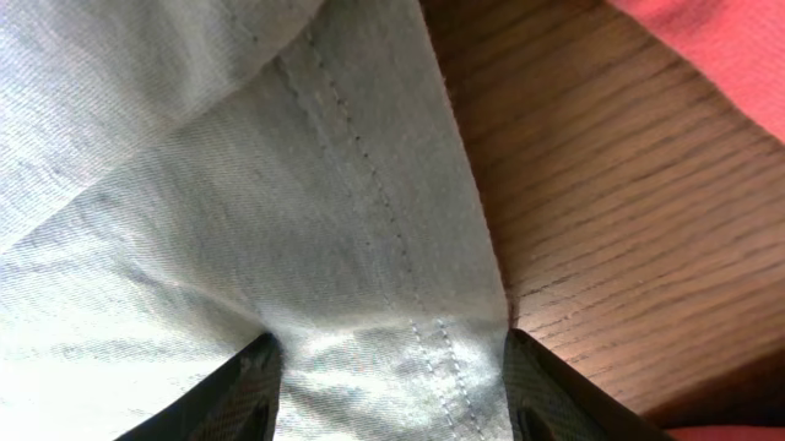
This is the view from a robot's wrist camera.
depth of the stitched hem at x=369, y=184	0.076 meters
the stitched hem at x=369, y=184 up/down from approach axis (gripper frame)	0.046 meters up
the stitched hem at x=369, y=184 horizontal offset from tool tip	0.003 meters to the left
